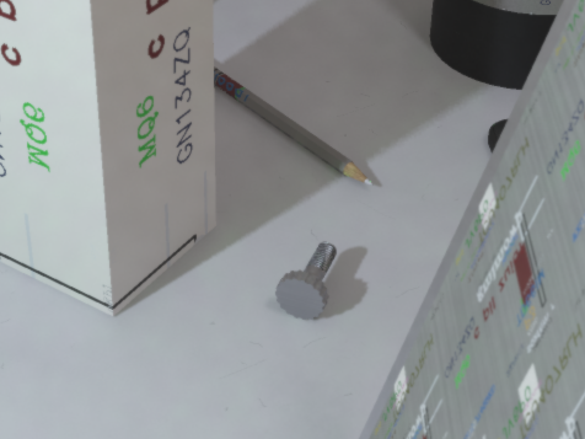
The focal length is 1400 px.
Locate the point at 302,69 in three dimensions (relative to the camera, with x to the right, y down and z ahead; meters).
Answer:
(0.005, -0.071, 0.657)

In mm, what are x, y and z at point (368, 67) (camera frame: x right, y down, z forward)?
(36, -72, 660)

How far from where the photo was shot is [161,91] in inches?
19.29

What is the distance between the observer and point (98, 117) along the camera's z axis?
0.462 metres

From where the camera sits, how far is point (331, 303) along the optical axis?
0.527m

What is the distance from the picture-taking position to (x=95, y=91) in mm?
456

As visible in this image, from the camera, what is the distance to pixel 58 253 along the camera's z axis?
0.516 metres

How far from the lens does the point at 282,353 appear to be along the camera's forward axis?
1.656 feet

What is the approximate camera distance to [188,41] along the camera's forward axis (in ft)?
1.619

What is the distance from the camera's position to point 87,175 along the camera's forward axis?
1.580ft

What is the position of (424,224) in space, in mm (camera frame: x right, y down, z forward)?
(53, 2, 566)

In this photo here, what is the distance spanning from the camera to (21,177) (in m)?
0.504
